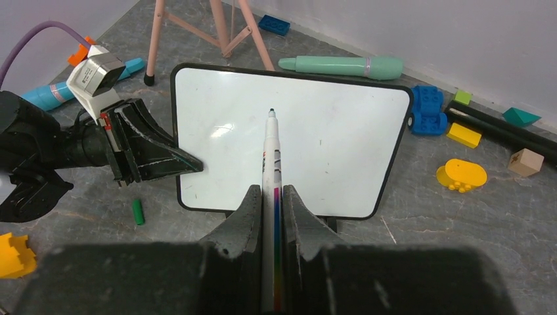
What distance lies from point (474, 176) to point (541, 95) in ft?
0.635

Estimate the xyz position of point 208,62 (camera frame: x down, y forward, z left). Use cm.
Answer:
(-20.4, 59.7, 14.4)

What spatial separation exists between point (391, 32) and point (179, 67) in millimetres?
412

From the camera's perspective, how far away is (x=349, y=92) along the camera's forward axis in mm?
344

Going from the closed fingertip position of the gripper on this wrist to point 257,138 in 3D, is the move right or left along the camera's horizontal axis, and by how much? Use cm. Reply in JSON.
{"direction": "left", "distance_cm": 2.4}

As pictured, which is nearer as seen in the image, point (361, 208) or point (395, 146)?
point (395, 146)

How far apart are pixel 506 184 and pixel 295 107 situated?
390 millimetres

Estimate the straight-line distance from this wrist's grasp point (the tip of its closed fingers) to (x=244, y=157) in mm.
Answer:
233

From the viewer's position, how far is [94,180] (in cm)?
50.1

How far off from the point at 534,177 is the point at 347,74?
36.3 centimetres

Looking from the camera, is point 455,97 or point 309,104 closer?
point 309,104

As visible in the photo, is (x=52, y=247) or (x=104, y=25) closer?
(x=52, y=247)

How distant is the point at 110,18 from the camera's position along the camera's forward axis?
662 mm

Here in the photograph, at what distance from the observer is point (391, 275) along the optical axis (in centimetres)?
3.2

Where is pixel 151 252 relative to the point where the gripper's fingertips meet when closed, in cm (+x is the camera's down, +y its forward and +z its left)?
(-0.6, -11.6, 1.4)

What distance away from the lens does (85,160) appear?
1.150 feet

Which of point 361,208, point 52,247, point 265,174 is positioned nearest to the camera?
point 265,174

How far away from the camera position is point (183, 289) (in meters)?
0.031

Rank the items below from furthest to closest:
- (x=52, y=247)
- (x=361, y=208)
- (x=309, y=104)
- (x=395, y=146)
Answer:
(x=52, y=247), (x=361, y=208), (x=395, y=146), (x=309, y=104)

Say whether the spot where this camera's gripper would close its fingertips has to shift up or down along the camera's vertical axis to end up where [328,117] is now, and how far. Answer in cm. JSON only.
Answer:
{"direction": "up", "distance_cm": 6.9}

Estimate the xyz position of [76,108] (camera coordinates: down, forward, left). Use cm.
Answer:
(-10.0, 56.4, 40.2)

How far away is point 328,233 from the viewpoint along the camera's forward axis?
0.280 feet

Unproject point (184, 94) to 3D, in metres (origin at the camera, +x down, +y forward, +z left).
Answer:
(-0.076, 0.338, 0.110)

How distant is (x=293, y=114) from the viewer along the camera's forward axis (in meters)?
0.355

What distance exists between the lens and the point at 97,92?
314mm

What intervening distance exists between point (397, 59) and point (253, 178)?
359 millimetres

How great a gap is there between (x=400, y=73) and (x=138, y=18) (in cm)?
59.7
